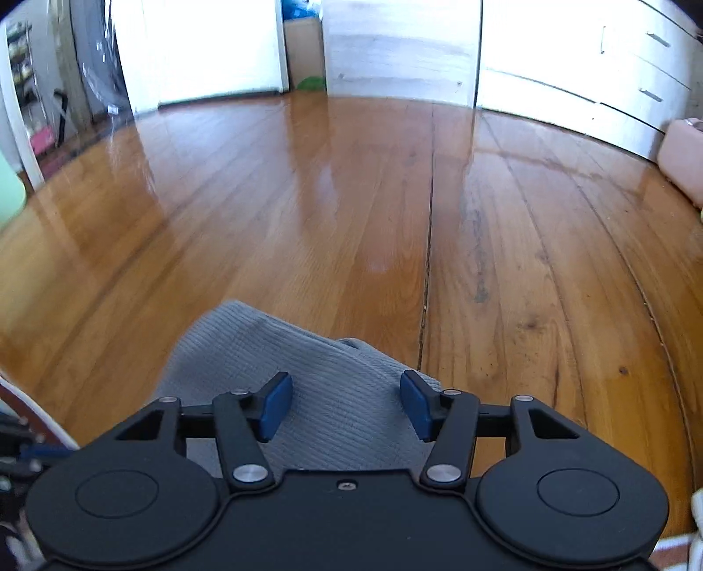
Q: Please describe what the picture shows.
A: The picture shows a black gripper with blue-tipped fingers in front of a grey ribbed cloth on a glossy wooden floor, with white furniture in the background.
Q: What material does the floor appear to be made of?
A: The floor appears to be made of polished wooden planks.
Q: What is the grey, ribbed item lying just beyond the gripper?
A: It is a piece of ribbed grey fabric, possibly a folded garment.
Q: Please identify which of point [404, 154] and point [74, 372] is nearest the camera.
A: Point [74, 372]
Q: The cardboard box at [303, 53] is it farther from camera than point [307, 306]? Yes or no?
A: Yes
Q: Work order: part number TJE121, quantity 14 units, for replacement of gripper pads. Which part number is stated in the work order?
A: The part number stated in the work order is TJE121.
